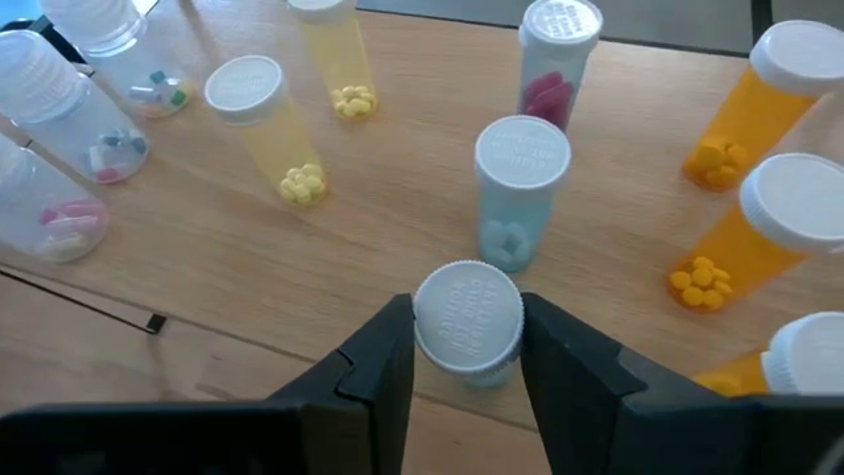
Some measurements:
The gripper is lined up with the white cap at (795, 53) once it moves 101 mm right and 63 mm up.
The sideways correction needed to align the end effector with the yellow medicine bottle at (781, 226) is 77 mm right.
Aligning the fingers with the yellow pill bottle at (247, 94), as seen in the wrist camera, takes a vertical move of 51 mm up.
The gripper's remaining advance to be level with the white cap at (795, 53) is 45 mm.
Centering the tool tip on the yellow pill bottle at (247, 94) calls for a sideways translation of 71 mm left.
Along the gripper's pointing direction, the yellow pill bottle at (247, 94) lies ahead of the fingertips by 51 mm.
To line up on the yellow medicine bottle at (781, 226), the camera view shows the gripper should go up.
